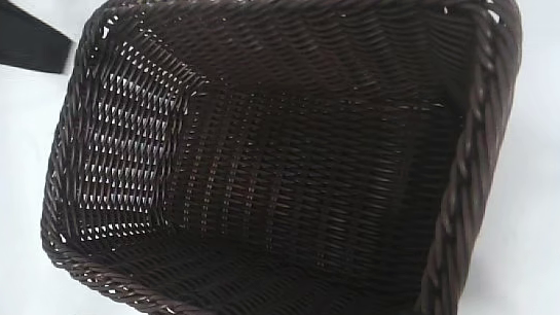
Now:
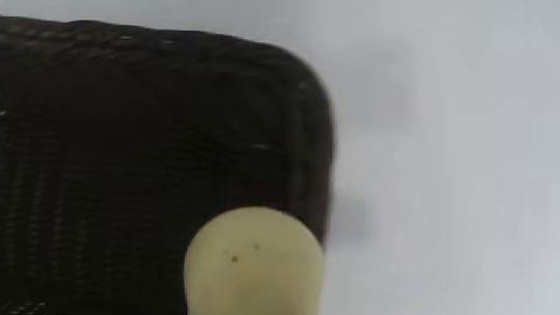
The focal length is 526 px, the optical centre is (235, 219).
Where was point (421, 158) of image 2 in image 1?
out of view
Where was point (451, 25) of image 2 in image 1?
out of view
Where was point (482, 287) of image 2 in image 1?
out of view
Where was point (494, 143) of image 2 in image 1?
out of view
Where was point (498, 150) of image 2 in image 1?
out of view
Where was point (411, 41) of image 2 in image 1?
out of view
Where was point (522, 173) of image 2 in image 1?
out of view
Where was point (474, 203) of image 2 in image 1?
out of view
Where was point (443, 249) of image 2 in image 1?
out of view
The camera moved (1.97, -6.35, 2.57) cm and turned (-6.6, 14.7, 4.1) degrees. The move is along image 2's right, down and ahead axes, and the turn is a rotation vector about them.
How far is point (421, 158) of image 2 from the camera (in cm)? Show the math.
In image 1: out of view, so can't triangulate
Depth: about 28.5 cm
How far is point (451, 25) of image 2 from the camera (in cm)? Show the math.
In image 1: out of view, so can't triangulate
Depth: about 29.1 cm
